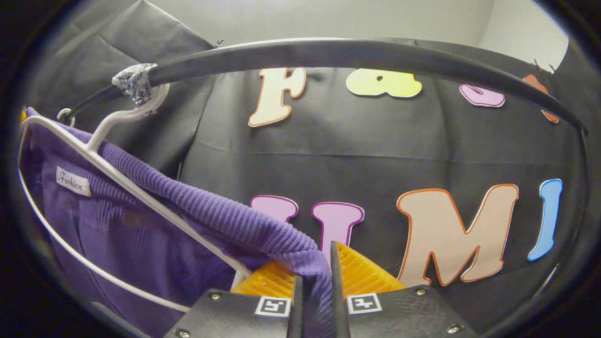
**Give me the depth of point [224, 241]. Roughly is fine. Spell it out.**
thirteen centimetres

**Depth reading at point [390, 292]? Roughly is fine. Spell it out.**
seven centimetres

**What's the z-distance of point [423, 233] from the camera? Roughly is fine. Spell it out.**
thirty-five centimetres

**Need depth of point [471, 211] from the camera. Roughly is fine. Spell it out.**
thirty-three centimetres

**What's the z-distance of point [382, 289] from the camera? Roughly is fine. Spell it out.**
eight centimetres

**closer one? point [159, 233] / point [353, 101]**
point [159, 233]

